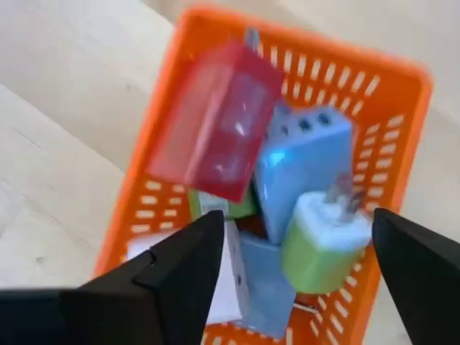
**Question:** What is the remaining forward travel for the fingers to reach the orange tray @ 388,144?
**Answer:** 0.045 metres.

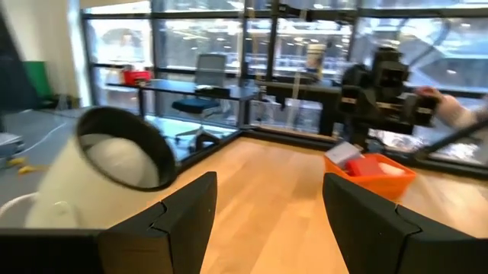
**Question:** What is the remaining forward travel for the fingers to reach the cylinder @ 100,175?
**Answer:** 0.088 metres.

